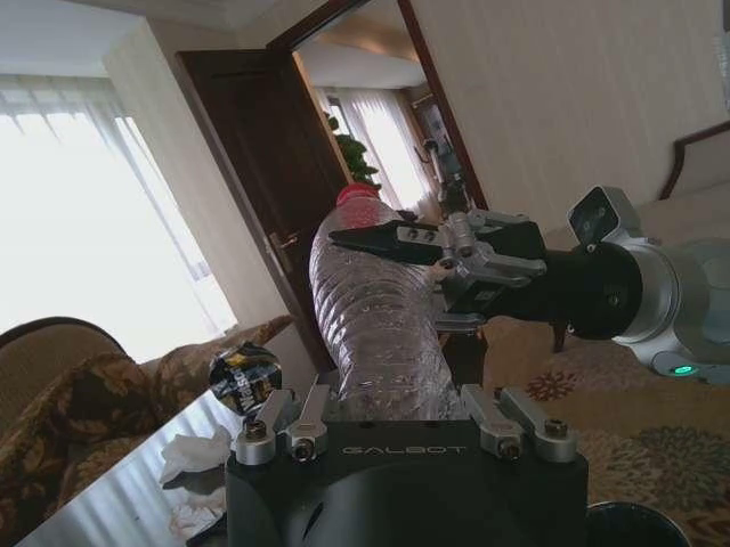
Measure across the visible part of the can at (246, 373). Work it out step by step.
Physical span ≈ 9.7 cm
Opposite edges: (219, 400), (269, 352)
Apparent span = √((269 − 219)² + (400 − 352)²) = 69 px
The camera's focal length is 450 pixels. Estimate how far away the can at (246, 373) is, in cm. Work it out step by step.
Distance = focal length × physical span ÷ apparent span = 450 × 9.7 ÷ 69 = 63.3 cm
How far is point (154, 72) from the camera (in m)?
2.275
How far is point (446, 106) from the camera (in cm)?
243.3
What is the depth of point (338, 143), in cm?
340.9
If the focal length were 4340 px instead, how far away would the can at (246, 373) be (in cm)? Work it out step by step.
Distance = focal length × physical span ÷ apparent span = 4340 × 9.7 ÷ 69 = 610.1 cm
